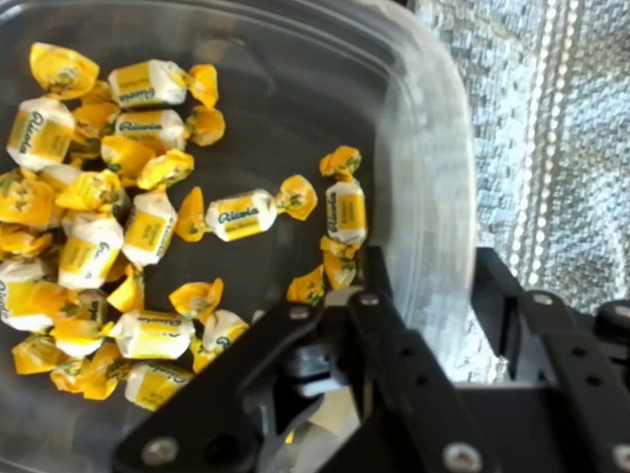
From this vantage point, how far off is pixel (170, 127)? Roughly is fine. About 17 cm.
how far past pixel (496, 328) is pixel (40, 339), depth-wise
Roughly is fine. About 3 cm.
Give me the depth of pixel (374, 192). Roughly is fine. About 18 cm.
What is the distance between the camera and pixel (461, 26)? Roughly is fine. About 19 cm.
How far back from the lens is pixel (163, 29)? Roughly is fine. About 18 cm.
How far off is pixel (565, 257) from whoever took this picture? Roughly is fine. About 18 cm.
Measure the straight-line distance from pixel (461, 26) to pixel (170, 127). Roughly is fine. About 12 cm.
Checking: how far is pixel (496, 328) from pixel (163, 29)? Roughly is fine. About 15 cm.
